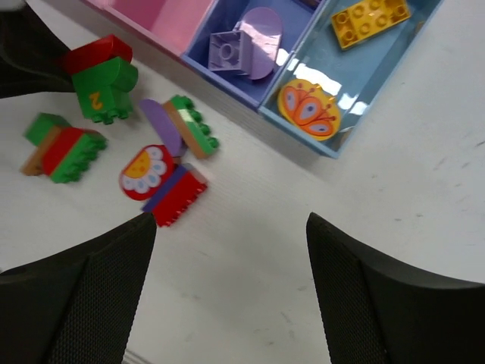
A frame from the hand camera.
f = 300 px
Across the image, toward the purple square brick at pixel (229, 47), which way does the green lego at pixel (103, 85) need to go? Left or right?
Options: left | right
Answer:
right
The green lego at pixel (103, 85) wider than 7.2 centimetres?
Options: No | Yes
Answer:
No
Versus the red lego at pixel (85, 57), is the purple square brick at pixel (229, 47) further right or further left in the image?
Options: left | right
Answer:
right
